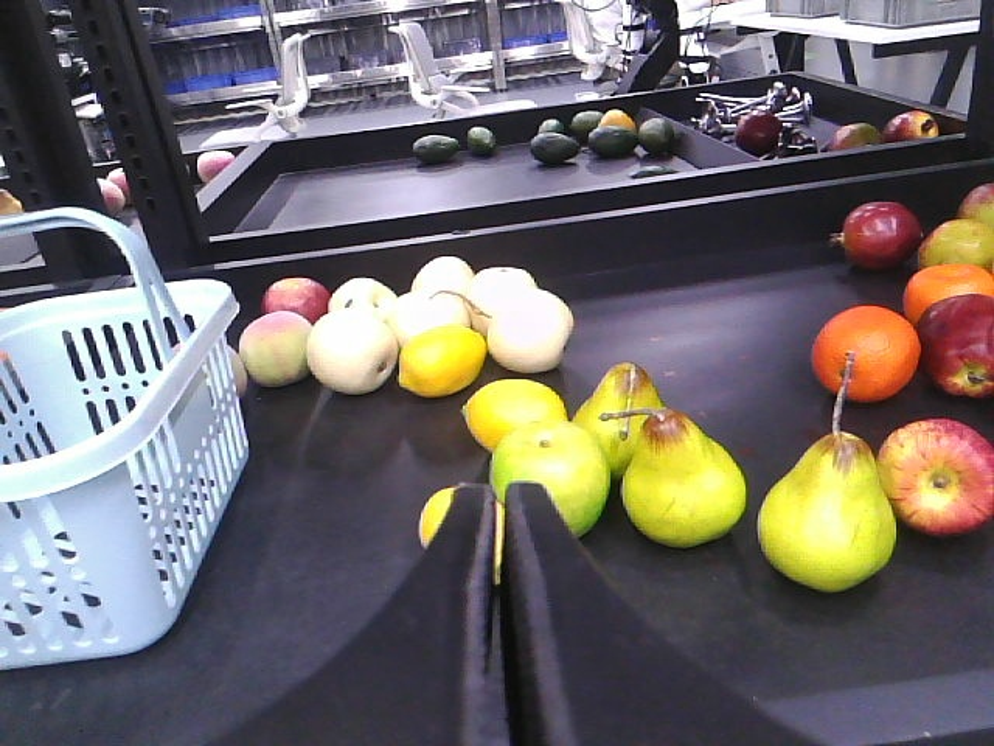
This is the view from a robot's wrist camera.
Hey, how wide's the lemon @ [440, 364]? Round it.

About 8 centimeters.

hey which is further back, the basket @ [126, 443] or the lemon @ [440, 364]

The lemon.

